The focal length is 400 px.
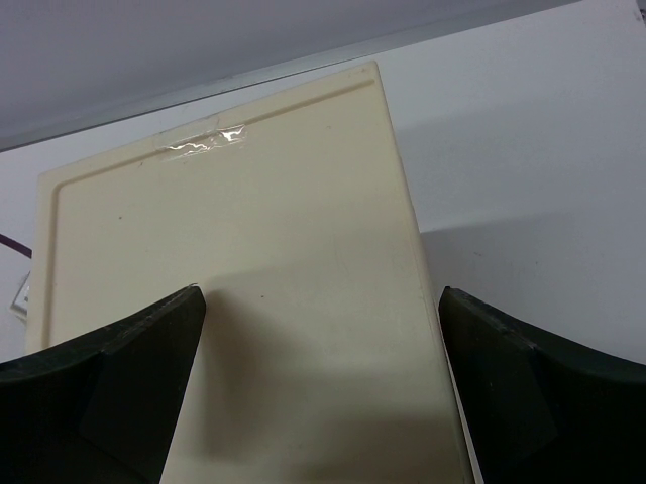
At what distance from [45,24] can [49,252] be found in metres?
0.36

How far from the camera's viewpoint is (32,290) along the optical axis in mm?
173

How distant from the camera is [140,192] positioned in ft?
0.57

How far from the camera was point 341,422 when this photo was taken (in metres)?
0.13

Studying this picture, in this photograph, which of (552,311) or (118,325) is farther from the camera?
(552,311)

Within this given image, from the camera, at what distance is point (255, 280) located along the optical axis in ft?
0.49

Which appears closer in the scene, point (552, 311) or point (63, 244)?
point (63, 244)

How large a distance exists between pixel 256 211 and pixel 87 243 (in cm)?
8.1

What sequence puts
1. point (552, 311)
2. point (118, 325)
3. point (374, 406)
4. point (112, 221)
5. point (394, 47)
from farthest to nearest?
point (394, 47) > point (552, 311) > point (112, 221) > point (374, 406) > point (118, 325)

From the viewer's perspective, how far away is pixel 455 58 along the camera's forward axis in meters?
0.41

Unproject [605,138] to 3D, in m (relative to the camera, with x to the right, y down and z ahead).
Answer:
(0.252, -0.090, 0.347)

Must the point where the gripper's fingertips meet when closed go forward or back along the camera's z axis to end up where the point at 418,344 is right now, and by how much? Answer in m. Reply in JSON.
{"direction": "back", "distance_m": 0.022}

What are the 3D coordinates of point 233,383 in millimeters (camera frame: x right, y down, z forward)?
(-31, 52, 143)

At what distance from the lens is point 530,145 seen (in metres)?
0.36

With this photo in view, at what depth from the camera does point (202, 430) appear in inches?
5.56

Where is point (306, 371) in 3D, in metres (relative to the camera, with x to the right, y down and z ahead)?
(-0.004, 0.045, 0.136)

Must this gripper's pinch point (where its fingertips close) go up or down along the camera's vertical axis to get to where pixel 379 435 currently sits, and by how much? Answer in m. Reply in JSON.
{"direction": "down", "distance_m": 0.040}

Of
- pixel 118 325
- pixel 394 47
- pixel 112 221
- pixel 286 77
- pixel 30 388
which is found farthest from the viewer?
pixel 286 77

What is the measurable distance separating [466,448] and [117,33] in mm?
494

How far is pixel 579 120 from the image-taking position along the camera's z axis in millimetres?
358

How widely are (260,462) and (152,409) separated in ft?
0.15

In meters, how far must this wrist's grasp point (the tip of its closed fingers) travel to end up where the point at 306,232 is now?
0.02

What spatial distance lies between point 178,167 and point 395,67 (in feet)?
1.09

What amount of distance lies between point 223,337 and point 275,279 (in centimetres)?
2.9

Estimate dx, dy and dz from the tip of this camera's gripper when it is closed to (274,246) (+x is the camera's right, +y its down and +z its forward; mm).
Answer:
(-17, -18, 3)

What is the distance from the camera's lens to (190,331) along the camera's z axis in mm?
135

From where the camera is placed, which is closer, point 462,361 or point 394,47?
point 462,361
